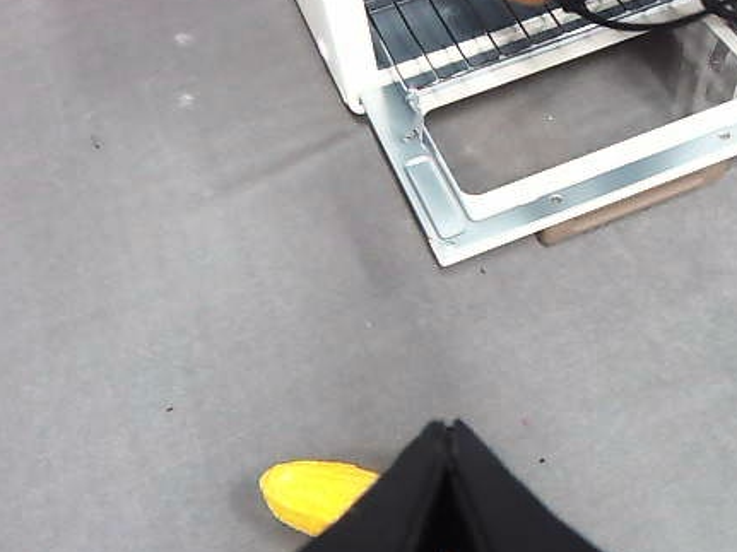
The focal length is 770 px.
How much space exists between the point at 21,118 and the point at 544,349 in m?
0.463

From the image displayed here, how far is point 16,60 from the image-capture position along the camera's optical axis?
0.701 m

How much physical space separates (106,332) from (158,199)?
0.366 feet

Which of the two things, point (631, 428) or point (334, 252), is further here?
point (334, 252)

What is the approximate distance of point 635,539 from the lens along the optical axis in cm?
41.1

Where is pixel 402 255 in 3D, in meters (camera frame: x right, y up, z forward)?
(0.024, 0.014, 0.534)

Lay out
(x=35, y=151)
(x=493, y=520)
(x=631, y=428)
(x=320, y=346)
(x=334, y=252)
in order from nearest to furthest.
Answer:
1. (x=493, y=520)
2. (x=631, y=428)
3. (x=320, y=346)
4. (x=334, y=252)
5. (x=35, y=151)

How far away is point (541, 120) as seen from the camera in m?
0.578

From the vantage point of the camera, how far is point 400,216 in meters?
0.552

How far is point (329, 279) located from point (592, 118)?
0.231 meters

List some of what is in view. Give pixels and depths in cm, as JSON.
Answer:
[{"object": "grey table", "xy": [142, 270], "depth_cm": 56.2}]

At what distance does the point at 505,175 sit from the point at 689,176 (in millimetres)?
127

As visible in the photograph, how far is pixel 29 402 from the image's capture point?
52.1 centimetres

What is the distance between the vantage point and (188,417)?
496mm

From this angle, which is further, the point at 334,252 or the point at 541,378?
the point at 334,252

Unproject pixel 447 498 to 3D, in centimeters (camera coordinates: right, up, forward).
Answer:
(1.1, -3.1, 10.8)

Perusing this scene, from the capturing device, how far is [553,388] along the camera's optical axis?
46.4cm

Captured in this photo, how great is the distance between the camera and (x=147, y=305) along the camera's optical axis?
21.52 inches
